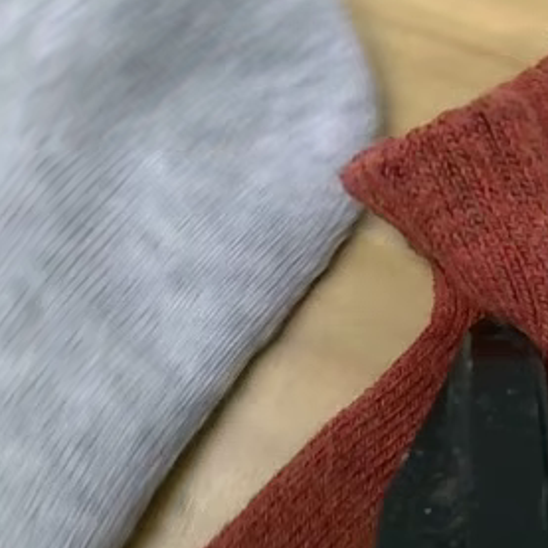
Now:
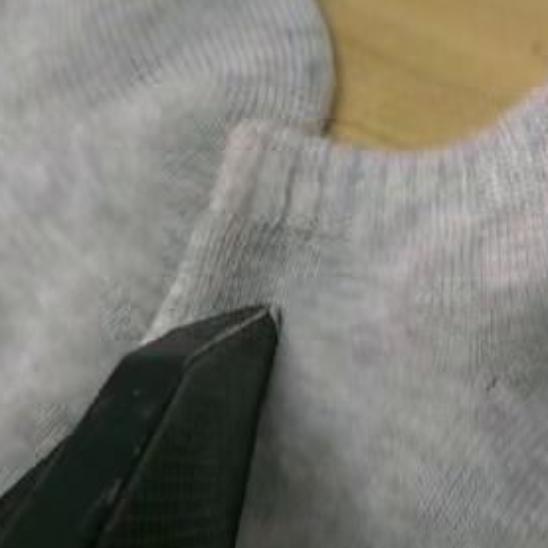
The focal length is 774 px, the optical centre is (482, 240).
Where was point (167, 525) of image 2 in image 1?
on the gripper
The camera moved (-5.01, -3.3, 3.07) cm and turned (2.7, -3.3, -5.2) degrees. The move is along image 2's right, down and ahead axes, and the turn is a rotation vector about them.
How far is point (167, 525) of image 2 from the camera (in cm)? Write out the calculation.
Same point in image 1: it moves with the camera, so can't triangulate
Depth ≈ 6.9 cm
